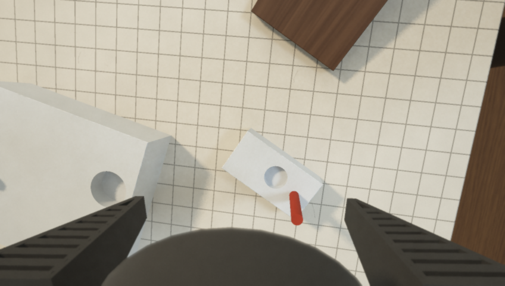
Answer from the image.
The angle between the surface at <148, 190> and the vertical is 0°.
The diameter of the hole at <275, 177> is 2 cm.
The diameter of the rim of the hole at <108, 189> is 3 cm.
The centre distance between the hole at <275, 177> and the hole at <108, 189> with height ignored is 14 cm.
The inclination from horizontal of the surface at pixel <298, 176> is 0°.
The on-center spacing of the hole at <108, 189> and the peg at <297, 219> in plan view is 16 cm.
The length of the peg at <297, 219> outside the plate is 5 cm.
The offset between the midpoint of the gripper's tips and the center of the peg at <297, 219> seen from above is 4 cm.
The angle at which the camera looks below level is 79°.
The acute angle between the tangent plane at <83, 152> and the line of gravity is 90°.
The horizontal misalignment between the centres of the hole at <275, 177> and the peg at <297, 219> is 2 cm.
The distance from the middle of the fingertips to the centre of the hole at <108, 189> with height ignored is 13 cm.
